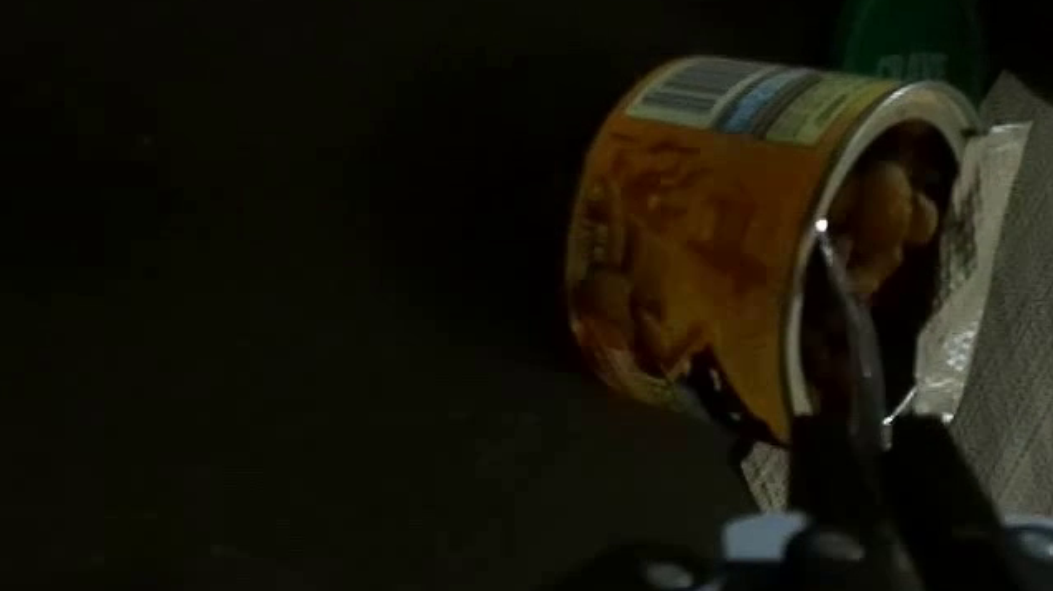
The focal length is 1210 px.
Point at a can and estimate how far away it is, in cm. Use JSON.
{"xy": [734, 141], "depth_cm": 24.4}
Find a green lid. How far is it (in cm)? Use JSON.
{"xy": [909, 17], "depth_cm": 34.9}
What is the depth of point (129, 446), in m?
0.200
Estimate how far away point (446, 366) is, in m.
0.251
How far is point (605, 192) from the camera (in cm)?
25.9
